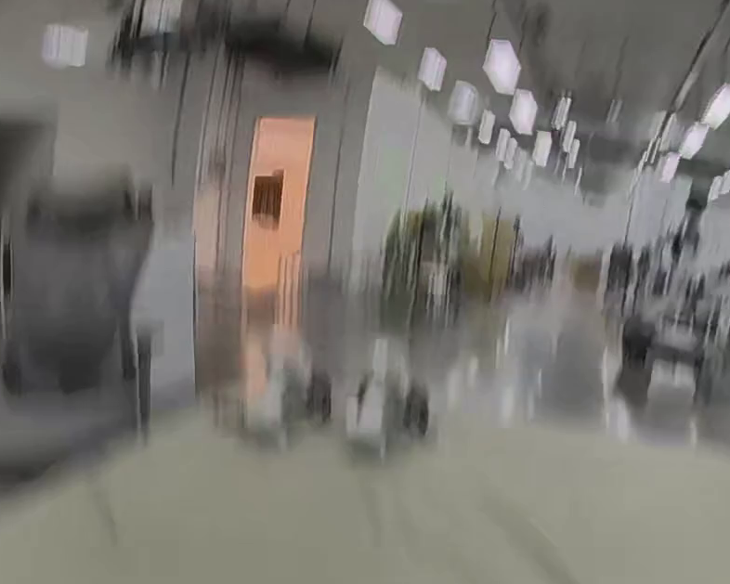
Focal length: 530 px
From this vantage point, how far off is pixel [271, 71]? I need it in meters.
7.514
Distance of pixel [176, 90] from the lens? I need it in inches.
301.2
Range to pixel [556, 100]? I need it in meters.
7.161
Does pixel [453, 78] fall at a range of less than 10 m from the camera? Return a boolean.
True
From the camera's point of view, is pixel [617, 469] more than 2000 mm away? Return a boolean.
False
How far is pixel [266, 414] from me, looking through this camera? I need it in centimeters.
104.4
